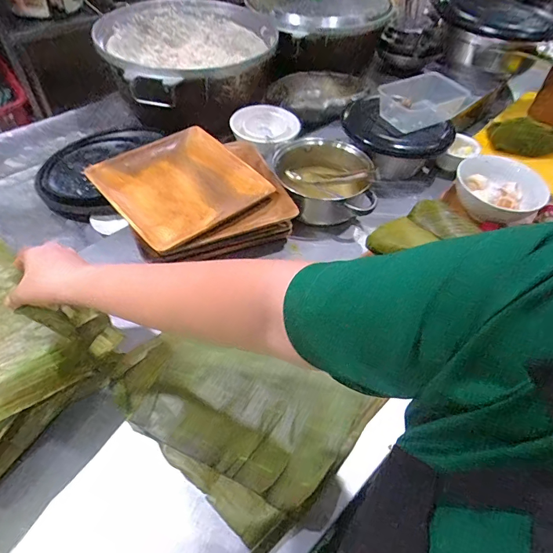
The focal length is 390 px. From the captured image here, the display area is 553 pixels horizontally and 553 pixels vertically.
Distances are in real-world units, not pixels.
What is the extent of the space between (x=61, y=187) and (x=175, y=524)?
78.0 centimetres

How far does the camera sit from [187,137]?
0.840 m

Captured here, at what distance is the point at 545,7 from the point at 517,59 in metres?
0.710

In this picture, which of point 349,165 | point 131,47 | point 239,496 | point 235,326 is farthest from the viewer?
point 131,47

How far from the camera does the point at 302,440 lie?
1.643 feet

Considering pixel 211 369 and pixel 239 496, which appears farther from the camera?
pixel 211 369

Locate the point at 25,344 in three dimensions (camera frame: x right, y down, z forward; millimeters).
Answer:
(-297, 80, 459)

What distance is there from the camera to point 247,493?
17.89 inches

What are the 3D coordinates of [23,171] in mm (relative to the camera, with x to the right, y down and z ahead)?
(-674, -280, 1036)

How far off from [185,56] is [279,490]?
1.403 m

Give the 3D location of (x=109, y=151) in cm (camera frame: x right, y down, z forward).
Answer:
(-43.6, -32.7, 101.8)

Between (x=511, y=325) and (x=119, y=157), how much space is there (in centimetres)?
77.2

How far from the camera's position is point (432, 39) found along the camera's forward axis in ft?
3.944

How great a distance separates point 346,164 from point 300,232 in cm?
19.7

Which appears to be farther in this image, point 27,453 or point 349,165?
point 349,165

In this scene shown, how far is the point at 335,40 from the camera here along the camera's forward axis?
3.934 feet

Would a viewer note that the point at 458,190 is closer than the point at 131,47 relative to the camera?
Yes

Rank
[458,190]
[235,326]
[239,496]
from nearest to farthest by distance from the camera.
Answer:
[235,326] < [239,496] < [458,190]

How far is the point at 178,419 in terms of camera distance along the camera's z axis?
50.3 cm

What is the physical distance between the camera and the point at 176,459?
471mm

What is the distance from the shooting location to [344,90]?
1.171m

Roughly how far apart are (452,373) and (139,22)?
5.020 ft

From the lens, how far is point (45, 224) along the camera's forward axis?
0.906 meters
